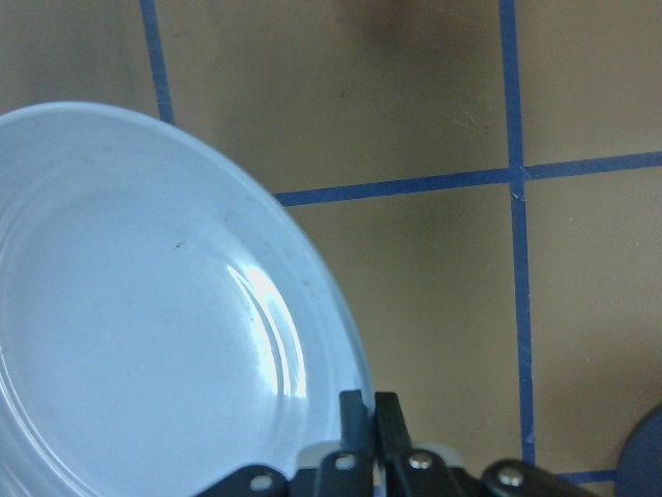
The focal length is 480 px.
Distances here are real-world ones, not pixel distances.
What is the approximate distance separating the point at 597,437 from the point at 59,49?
0.483m

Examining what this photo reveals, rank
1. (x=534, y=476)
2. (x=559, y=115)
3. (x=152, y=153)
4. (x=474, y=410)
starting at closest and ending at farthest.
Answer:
(x=534, y=476) < (x=152, y=153) < (x=559, y=115) < (x=474, y=410)

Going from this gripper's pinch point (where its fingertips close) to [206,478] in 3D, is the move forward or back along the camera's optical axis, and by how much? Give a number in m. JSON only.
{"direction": "forward", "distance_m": 0.033}

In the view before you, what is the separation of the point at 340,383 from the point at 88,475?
118 millimetres

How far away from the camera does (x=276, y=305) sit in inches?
6.78

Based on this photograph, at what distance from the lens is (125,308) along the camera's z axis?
182mm

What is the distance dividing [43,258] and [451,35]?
272mm

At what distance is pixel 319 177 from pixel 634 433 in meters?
0.300

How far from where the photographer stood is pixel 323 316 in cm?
16.2

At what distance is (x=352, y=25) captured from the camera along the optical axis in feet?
1.049

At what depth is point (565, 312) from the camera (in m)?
0.345

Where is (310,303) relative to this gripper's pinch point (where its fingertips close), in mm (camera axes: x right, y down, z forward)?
(-19, -39, 3)

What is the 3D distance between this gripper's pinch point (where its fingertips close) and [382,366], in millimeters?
205

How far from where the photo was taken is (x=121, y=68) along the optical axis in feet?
1.100

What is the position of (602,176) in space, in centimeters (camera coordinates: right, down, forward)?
(18.3, -4.9, 32.6)

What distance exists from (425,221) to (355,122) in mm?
84

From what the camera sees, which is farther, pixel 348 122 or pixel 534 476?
pixel 348 122

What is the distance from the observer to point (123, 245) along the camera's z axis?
0.574 feet

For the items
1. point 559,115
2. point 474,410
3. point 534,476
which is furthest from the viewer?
point 474,410

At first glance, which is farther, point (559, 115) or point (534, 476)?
point (559, 115)

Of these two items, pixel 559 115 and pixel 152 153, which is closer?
pixel 152 153

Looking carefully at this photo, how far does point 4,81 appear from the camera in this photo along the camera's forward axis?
1.123 ft

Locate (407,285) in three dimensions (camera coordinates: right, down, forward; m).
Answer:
(0.054, 0.027, 0.349)

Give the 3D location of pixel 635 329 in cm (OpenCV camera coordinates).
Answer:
(21.7, 5.8, 34.4)

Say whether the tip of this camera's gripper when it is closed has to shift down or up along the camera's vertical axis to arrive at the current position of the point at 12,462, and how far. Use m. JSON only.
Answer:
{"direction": "down", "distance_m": 0.029}

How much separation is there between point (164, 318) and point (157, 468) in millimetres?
65

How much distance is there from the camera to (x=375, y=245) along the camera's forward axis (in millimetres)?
346
